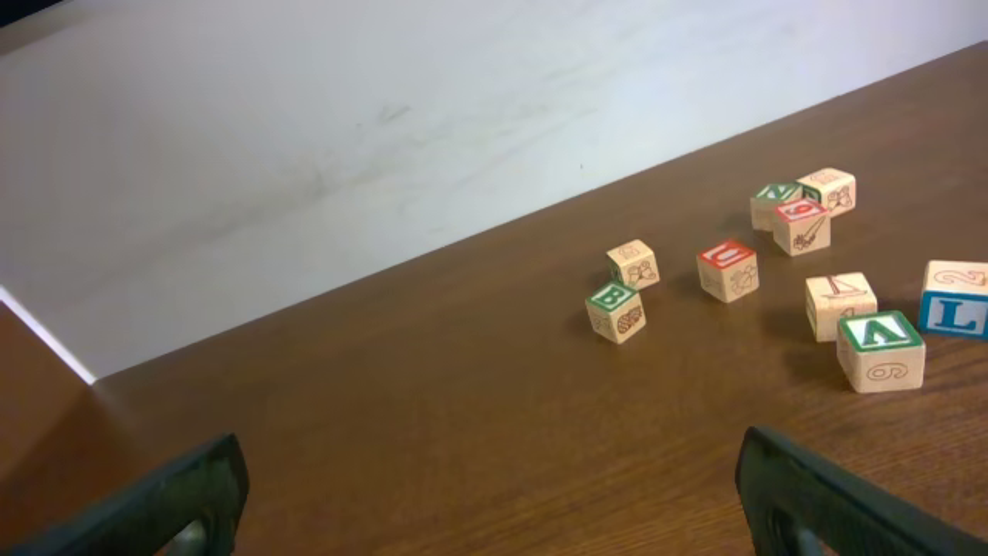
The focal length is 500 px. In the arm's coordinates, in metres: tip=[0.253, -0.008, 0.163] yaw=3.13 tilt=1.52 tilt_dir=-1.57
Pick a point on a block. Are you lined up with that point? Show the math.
Block: at (954, 284)
Where the gripper would land if lowered vertically: below the image
Gap right in the image ≈ 0.218 m
Gap up in the image ≈ 0.170 m
Image right, in the arm's axes = (cos(yaw), sin(yaw)) = (cos(3.13), sin(3.13)) = (-1.000, 0.012)
Image up, in the arm's axes = (-sin(yaw), cos(yaw)) = (-0.012, -1.000)
Move = gap right × image right + gap up × image up = 0.218 × (-1.000, 0.012) + 0.170 × (-0.012, -1.000) = (-0.220, -0.167) m
Target = tip + move = (0.253, -0.008) + (-0.220, -0.167) = (0.033, -0.175) m
Distance to move = √((-0.220)² + (-0.167)²) = 0.276 m
Lined up (within 0.02 m)? 0.276 ≥ 0.02, so no
